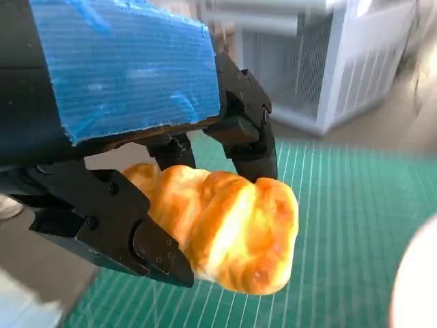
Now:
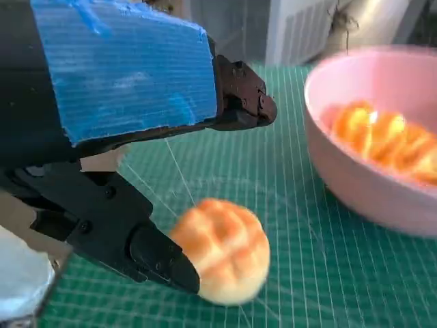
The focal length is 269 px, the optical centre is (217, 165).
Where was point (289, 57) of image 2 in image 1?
[344, 107]
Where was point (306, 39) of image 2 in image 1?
[365, 89]
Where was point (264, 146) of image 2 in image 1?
[295, 301]
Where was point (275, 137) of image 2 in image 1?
[315, 284]
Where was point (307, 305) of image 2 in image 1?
out of view
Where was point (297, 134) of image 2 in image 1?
[351, 284]
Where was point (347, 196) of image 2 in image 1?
out of view
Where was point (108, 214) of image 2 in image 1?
on the gripper
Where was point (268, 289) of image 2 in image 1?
out of view
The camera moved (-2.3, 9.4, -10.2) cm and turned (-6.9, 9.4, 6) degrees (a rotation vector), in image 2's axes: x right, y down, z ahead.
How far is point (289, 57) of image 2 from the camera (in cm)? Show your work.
In image 1: (344, 107)
Lens distortion: small
Without the rotation = (344, 107) rotated by (6.9, -9.4, -6) degrees = (289, 66)
Parallax in y = 66 - 57 = 9 px, too small to triangulate
Estimated depth ≈ 156.4 cm
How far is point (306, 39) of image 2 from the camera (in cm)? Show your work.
In image 1: (365, 89)
Lens distortion: small
Without the rotation = (365, 89) rotated by (6.9, -9.4, -6) degrees = (307, 47)
Parallax in y = 47 - 39 = 8 px, too small to triangulate
Estimated depth ≈ 162.8 cm
